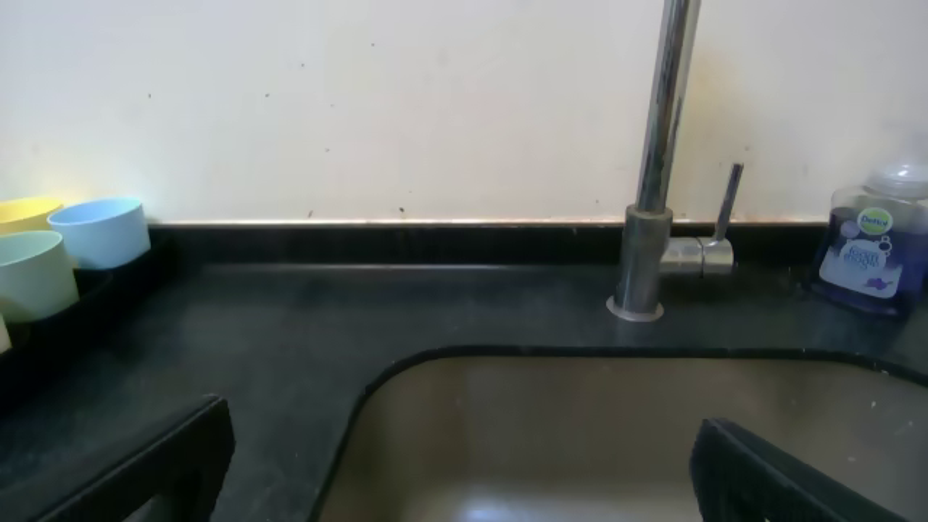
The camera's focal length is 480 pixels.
- how much left or right till im lined up with the tap @ (660, 160)
1. 16 cm to the right
2. 16 cm to the left
- 1
- Robot self-check: advance 70 cm in gripper direction; still short of the tap @ (660, 160)?
1. Yes
2. No
- 2
